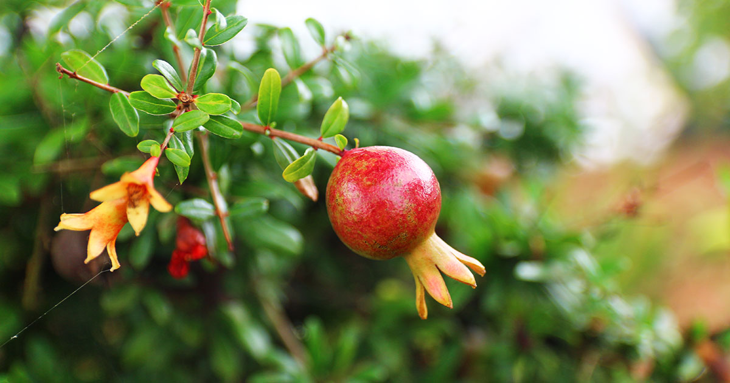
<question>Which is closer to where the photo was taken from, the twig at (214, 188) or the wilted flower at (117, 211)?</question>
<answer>wilted flower</answer>
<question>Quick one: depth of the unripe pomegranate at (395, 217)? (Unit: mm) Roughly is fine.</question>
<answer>159</answer>
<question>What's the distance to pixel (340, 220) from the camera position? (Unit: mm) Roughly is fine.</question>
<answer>167</answer>
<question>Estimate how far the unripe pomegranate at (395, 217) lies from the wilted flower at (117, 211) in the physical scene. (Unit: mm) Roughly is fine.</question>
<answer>85</answer>
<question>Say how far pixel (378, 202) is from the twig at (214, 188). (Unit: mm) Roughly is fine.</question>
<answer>80</answer>
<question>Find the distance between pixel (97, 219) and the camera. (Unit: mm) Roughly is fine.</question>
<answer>151</answer>
